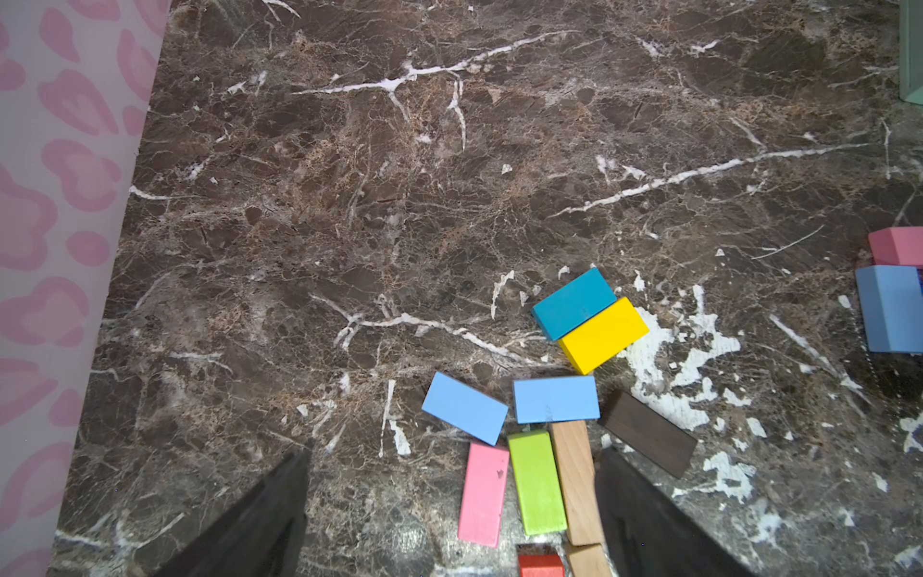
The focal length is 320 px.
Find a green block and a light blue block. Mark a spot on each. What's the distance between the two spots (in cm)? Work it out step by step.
Green block: at (530, 445), depth: about 23.5 cm
Light blue block: at (453, 401), depth: about 24.5 cm
Difference in the image plane: about 6.2 cm
Depth difference = 24.5 - 23.5 = 1.0 cm
Distance = sqrt(difference in the image plane^2 + depth difference^2) = sqrt(6.2^2 + 1.0^2) = 6.3 cm
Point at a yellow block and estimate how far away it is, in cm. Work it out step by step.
Pixel: (617, 327)
Opposite edges: (569, 359), (637, 313)
Size in pixels = sqrt((637 - 569)^2 + (359 - 313)^2) = 82 px
Real size: about 6.3 cm
Distance from the camera = focal length * real size / size in pixels = 320 * 6.3 / 82 = 24.6 cm
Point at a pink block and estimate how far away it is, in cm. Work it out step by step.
Pixel: (488, 459)
Opposite edges: (463, 492), (504, 497)
Size in pixels = sqrt((504 - 463)^2 + (497 - 492)^2) = 41 px
Real size: about 2.9 cm
Distance from the camera = focal length * real size / size in pixels = 320 * 2.9 / 41 = 22.6 cm
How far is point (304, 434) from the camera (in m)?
0.262
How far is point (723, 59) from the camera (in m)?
0.303
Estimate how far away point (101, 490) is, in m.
0.263
